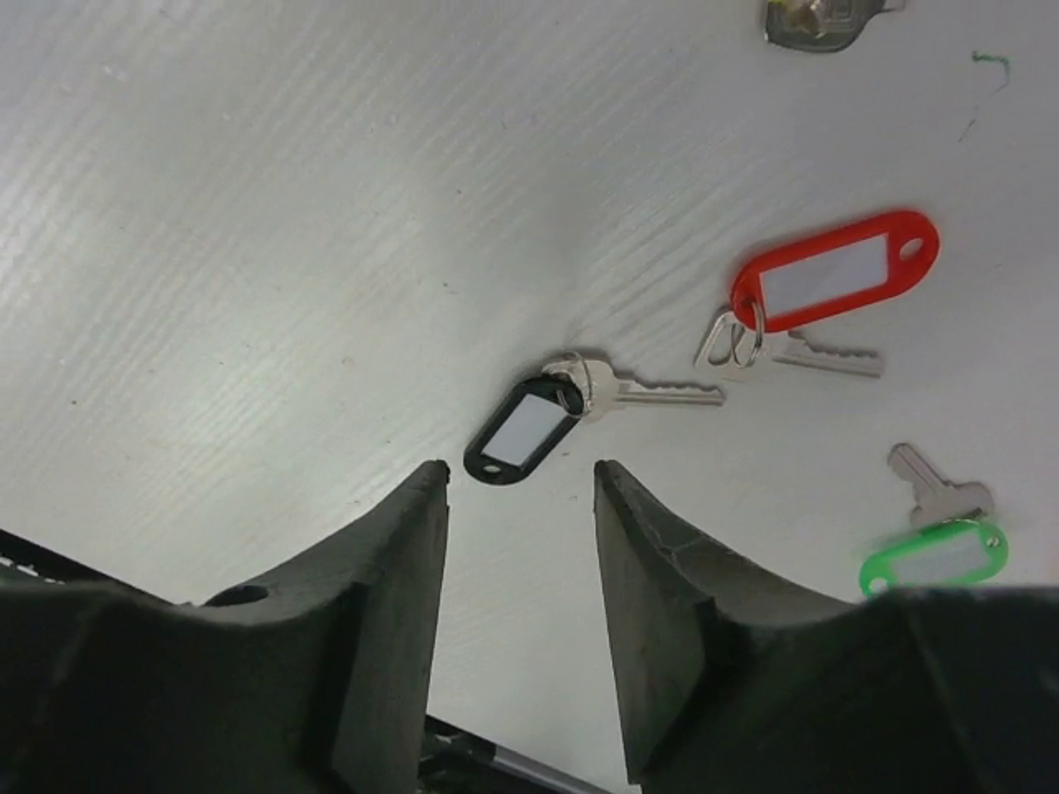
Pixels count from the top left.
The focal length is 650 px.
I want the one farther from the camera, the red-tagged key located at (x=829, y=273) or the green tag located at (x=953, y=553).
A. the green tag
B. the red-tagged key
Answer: A
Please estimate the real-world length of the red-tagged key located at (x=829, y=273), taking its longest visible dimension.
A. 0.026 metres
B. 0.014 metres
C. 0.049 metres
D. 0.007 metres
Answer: C
